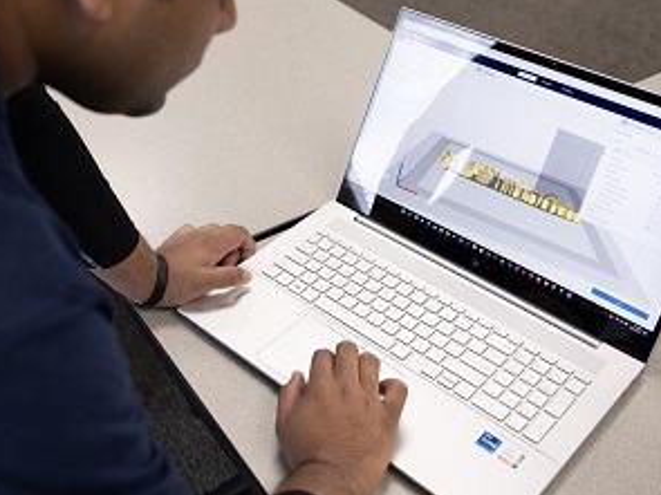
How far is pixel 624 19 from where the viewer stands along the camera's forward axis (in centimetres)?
288

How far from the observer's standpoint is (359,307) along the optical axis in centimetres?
88

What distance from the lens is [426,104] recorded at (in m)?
0.91

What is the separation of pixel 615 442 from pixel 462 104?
0.35m

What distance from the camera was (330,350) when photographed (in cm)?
84

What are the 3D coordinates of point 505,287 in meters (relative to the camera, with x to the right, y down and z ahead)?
(0.17, 0.04, 0.90)

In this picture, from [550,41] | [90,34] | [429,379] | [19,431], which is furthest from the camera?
[550,41]

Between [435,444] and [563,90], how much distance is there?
354mm

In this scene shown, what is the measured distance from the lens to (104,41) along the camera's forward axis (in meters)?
0.59

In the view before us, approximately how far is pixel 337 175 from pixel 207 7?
1.64ft

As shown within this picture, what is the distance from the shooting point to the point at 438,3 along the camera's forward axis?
291 centimetres

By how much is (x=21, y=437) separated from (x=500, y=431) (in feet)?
1.50

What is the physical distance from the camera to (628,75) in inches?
102

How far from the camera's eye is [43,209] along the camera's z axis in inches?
19.7

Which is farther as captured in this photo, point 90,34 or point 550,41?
point 550,41

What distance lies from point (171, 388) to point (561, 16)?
1.91 metres

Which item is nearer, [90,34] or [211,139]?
[90,34]

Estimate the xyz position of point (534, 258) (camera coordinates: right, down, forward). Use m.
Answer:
(0.20, 0.01, 0.88)

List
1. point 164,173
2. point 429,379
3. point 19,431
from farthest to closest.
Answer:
point 164,173
point 429,379
point 19,431

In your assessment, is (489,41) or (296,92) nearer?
(489,41)

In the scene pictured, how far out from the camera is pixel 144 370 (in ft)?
5.62

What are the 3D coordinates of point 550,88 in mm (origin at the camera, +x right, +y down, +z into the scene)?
(211, -155, 848)

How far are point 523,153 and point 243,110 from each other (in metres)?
0.47
